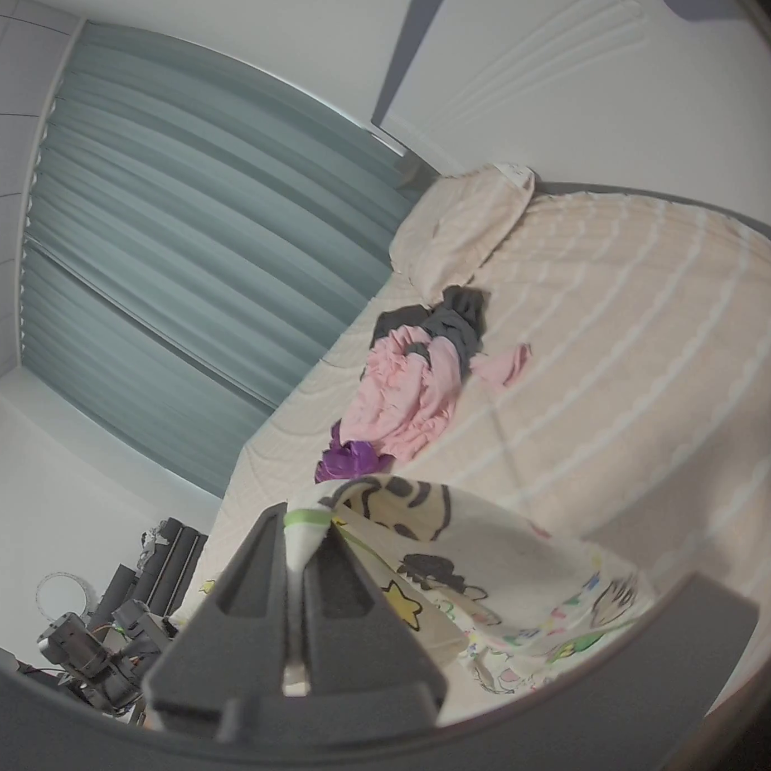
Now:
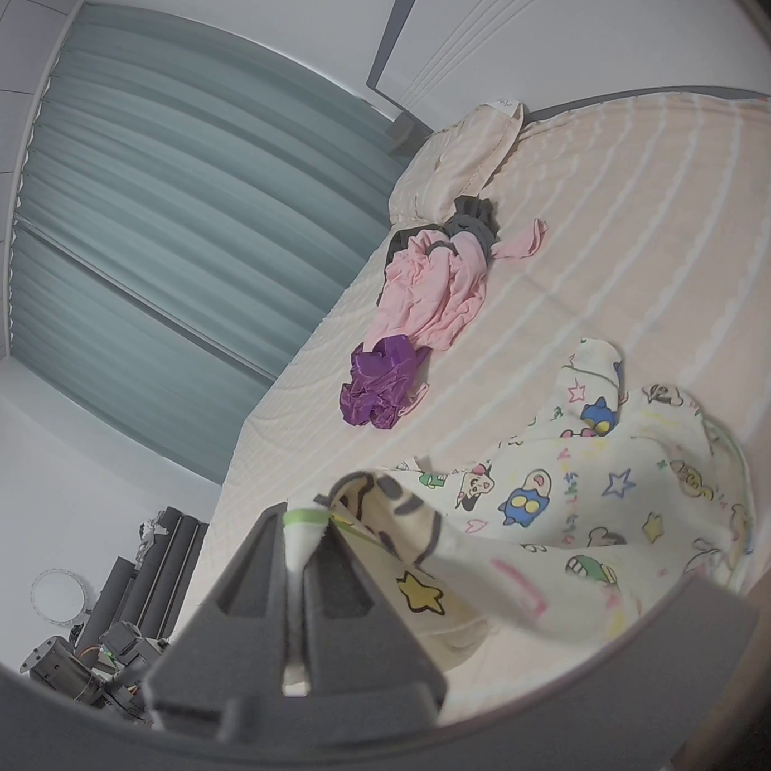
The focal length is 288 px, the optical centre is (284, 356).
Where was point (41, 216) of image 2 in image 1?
[50, 237]
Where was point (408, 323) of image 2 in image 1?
[377, 425]
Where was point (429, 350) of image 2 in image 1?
[392, 458]
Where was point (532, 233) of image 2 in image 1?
[512, 359]
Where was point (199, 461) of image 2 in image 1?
[201, 475]
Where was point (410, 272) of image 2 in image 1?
[386, 369]
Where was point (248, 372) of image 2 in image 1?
[249, 399]
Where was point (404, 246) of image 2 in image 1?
[386, 334]
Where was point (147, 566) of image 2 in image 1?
[147, 573]
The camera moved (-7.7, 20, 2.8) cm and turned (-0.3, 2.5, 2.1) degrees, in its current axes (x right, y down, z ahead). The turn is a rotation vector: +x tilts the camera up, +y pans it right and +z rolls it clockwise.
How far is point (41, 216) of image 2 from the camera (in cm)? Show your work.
Match in image 1: (50, 237)
Lens distortion: too large to triangulate
Estimated depth ≈ 165.1 cm
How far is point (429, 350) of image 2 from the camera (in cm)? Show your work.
Match in image 1: (392, 458)
Lens distortion: too large to triangulate
Estimated depth ≈ 52.4 cm
